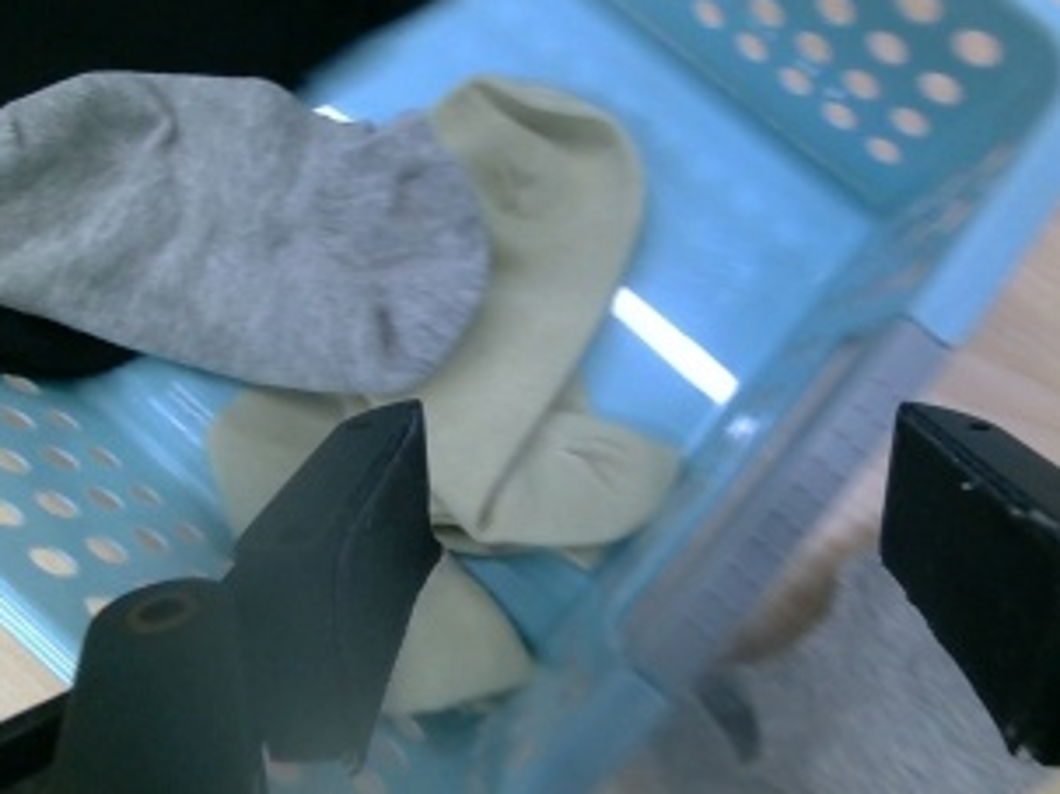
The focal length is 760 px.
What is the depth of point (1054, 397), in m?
0.22
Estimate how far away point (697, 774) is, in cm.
20.0
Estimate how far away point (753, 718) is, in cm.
20.1
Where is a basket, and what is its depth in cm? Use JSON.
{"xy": [865, 120], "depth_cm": 19.6}
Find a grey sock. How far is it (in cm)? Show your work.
Pixel: (232, 232)
Opposite edges: (189, 360), (251, 80)
Apparent span = √((251 − 189)² + (360 − 80)²) = 287 px
Actual span ≈ 8.0 cm
Depth = focal length × actual span ÷ apparent span = 760 × 8.0 ÷ 287 = 21.2 cm
